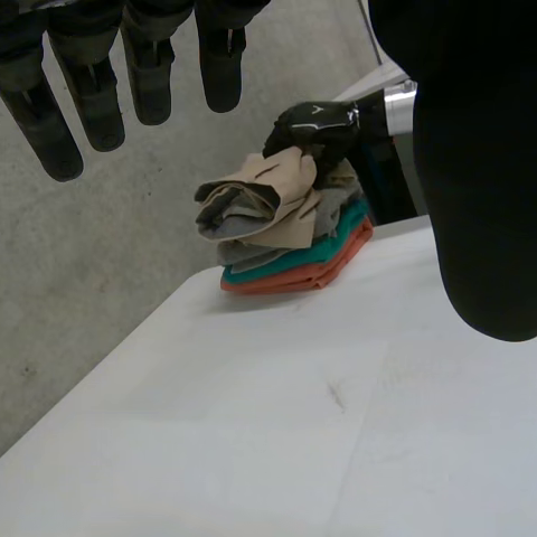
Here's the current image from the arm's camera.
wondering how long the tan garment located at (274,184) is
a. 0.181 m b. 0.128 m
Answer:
a
